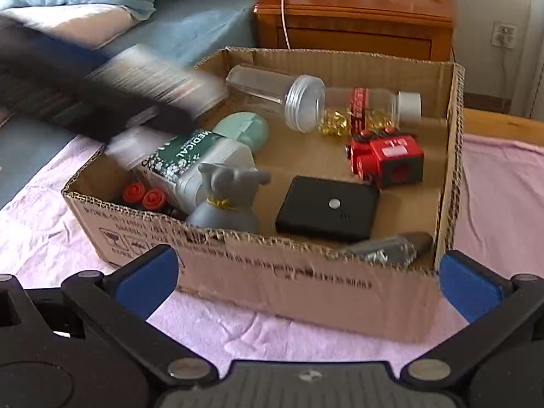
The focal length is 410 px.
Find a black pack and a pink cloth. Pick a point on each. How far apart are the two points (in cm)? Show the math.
Black pack: pixel (327, 208), depth ~ 29.3 cm
Pink cloth: pixel (532, 197), depth ~ 31.7 cm
Difference across the image ~ 18.1 cm
Depth difference = 31.7 - 29.3 = 2.4 cm
Straight-line distance = sqrt(difference across the image**2 + depth difference**2) = sqrt(18.1**2 + 2.4**2) = 18.3 cm
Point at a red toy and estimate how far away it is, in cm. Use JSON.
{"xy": [387, 159], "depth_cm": 29.8}
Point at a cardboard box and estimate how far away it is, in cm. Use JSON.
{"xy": [270, 274], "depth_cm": 21.6}
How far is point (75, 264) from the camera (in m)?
0.29
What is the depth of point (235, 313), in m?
0.26
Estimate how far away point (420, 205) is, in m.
0.30
